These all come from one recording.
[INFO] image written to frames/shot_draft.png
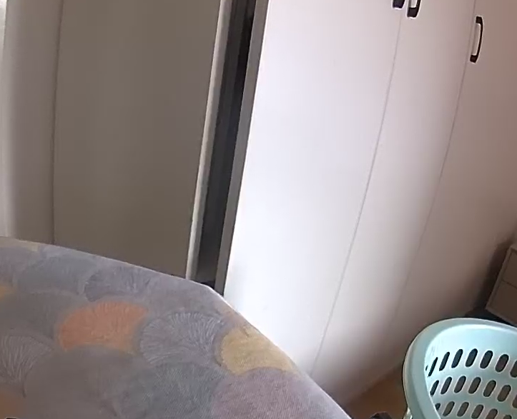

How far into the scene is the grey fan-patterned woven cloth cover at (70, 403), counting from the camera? Looks like 174 millimetres.
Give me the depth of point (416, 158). Its depth is about 899 millimetres.
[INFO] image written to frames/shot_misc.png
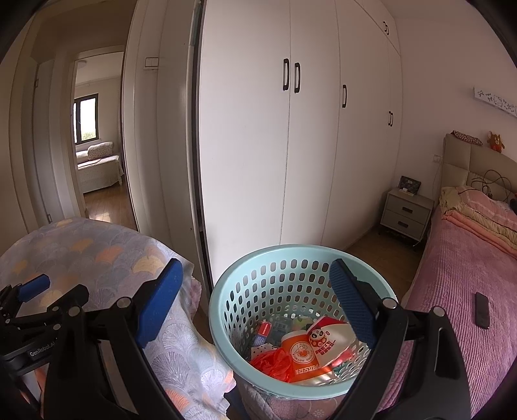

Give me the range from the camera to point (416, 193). It's about 1526 millimetres away.
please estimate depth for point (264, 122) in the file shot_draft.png Roughly 513 millimetres.
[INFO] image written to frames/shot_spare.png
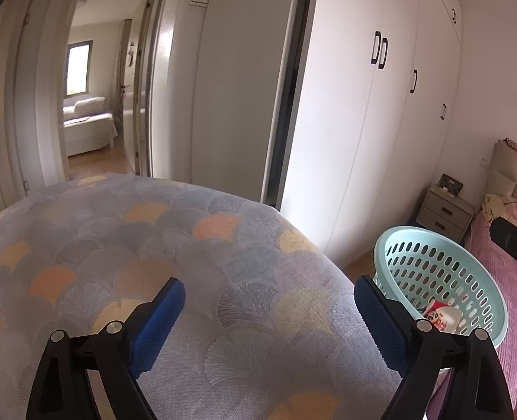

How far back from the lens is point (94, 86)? Somewhere near 3186 millimetres.
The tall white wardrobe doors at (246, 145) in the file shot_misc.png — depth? Approximately 576 millimetres.
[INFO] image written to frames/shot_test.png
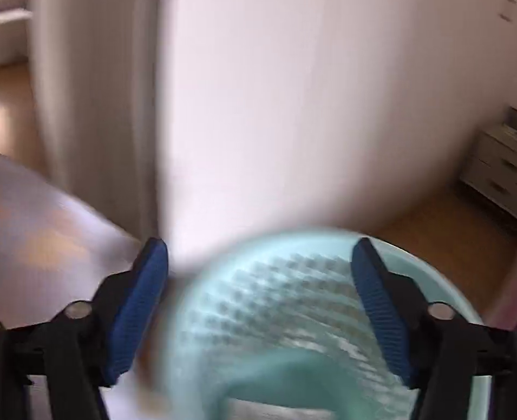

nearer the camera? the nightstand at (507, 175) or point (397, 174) Going with point (397, 174).
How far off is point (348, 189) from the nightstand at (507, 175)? Somewhere around 1116 millimetres.
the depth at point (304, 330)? Estimated at 383 millimetres.
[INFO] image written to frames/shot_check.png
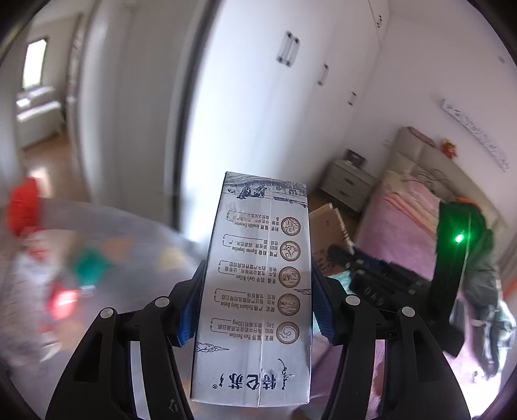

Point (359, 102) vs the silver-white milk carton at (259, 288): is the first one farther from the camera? Yes.
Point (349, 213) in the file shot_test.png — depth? That's 1136 millimetres.
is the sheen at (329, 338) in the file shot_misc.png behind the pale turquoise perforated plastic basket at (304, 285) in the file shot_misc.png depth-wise No.
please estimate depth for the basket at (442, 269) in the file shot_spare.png Around 331 millimetres.
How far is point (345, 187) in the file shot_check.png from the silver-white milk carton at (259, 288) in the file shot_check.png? Roughly 1994 millimetres in a straight line.
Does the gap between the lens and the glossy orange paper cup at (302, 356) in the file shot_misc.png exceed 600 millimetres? No.
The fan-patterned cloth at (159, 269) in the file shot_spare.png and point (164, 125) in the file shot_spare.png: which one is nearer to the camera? The closer one is the fan-patterned cloth at (159, 269) in the file shot_spare.png.
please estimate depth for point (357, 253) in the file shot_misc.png Approximately 1426 millimetres.
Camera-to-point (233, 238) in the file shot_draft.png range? 545 millimetres.
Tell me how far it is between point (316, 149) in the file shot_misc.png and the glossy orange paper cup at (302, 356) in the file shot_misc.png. 772 millimetres
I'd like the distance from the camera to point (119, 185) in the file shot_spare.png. Around 297 millimetres.
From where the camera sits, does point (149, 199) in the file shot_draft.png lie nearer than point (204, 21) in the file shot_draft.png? No.
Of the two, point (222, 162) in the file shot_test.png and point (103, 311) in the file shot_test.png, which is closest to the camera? Point (103, 311) in the file shot_test.png is nearer the lens.
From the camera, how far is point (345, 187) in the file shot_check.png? The depth is 1849 millimetres.
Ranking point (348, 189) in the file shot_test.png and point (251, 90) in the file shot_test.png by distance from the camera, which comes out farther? Point (348, 189) in the file shot_test.png, by depth.
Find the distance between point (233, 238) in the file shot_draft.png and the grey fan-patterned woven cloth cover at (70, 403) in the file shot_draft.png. They're about 379 millimetres apart.
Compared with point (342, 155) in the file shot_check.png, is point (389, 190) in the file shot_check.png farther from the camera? No.
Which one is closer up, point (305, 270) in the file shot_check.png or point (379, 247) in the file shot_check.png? Going with point (305, 270) in the file shot_check.png.
